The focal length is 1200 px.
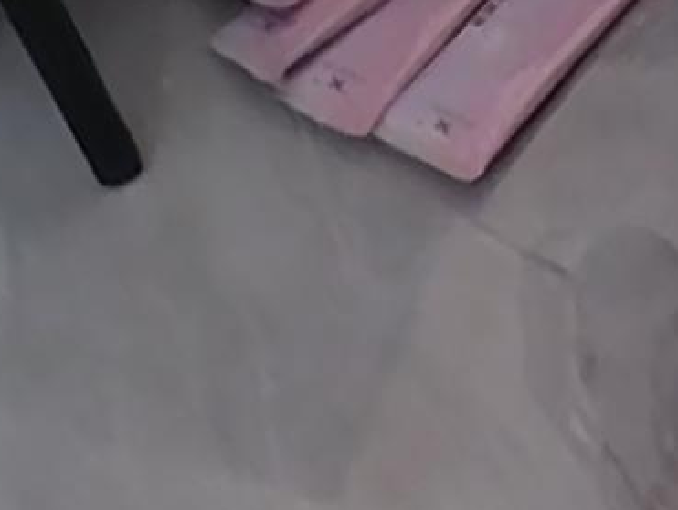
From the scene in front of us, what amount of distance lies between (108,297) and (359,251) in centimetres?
10.4

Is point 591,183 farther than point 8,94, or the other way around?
point 8,94

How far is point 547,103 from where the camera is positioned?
515 millimetres

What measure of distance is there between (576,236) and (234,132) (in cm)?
15.9

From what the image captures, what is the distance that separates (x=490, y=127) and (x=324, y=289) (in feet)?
0.327

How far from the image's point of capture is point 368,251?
50.1cm

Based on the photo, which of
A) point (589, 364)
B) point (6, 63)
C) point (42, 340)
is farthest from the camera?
point (6, 63)

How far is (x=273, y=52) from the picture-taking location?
0.536 metres

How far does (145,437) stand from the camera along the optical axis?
0.468 m

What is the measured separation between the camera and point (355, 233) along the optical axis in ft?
1.661

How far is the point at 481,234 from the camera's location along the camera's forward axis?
491 mm

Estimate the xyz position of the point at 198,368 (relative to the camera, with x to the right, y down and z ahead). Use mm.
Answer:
(-55, 45, 484)

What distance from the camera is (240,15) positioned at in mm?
557

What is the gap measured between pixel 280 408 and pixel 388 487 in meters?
0.054

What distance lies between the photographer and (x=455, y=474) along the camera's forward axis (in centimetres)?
44.7

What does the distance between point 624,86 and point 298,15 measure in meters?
0.144

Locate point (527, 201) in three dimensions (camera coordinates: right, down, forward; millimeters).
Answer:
(78, -22, 494)

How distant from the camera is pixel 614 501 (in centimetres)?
43.5

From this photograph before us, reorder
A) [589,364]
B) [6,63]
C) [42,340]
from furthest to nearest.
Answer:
[6,63] → [42,340] → [589,364]

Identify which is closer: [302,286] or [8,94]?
[302,286]

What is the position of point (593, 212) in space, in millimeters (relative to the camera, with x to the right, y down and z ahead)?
(103, -17, 484)

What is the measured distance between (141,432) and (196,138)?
0.140 meters
